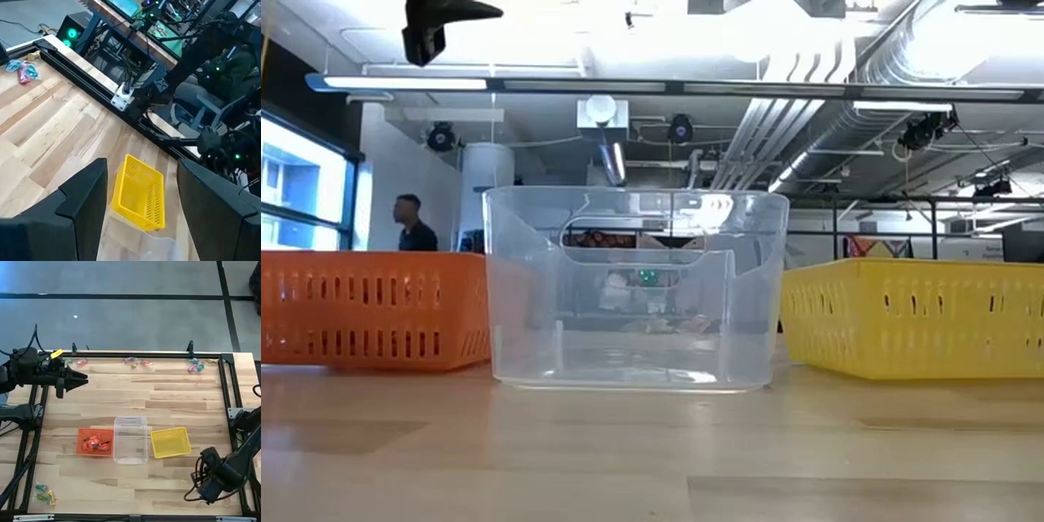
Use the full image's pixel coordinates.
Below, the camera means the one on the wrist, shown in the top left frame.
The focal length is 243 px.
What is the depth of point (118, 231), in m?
0.489
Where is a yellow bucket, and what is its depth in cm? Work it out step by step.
Location: (140, 193)
Endpoints: (138, 158), (138, 227)
Size in the image = 227 - 158 = 69 px
True size: about 15.9 cm
Distance = focal length * true size / size in the image = 243 * 15.9 / 69 = 56.0 cm
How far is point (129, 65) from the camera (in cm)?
286.9
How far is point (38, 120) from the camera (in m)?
0.565
